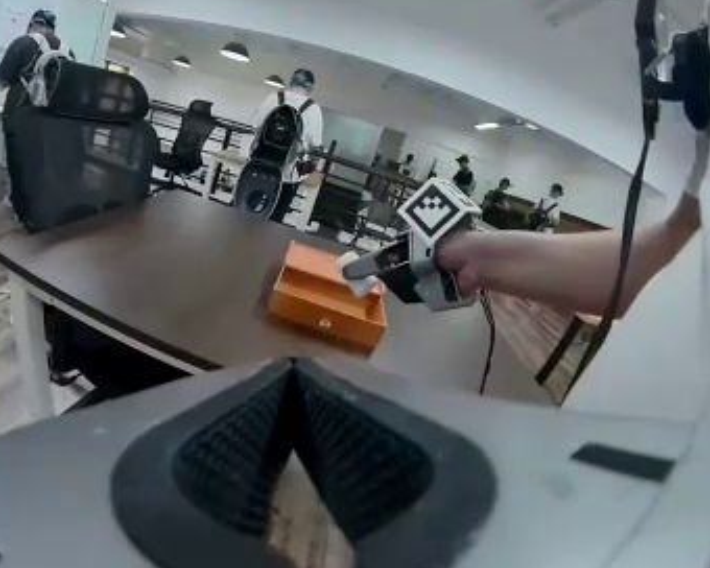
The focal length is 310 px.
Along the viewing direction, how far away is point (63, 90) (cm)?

48.9 centimeters.

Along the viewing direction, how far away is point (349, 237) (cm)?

370.0 centimeters.

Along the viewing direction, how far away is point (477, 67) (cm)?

288.0 centimeters.

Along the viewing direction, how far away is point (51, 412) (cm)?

63.4 centimeters.

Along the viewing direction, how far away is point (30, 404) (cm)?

57.2 centimeters.

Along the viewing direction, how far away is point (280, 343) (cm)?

57.0 centimeters.

